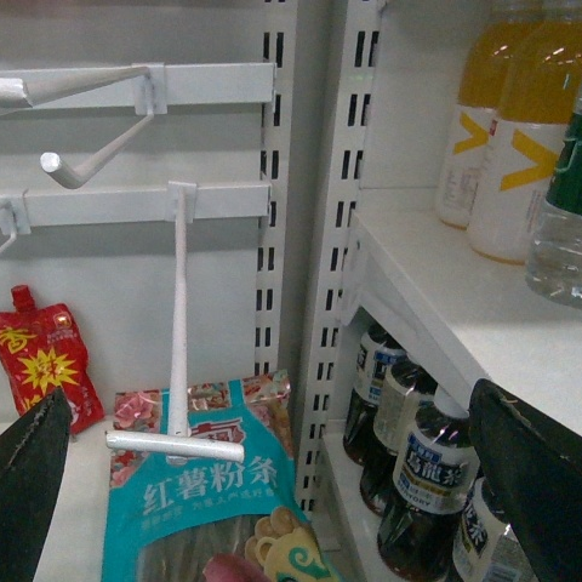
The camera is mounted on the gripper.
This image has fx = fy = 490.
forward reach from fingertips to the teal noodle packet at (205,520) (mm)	182
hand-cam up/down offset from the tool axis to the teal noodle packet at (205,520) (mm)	down 289
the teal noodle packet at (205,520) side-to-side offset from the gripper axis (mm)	left 22
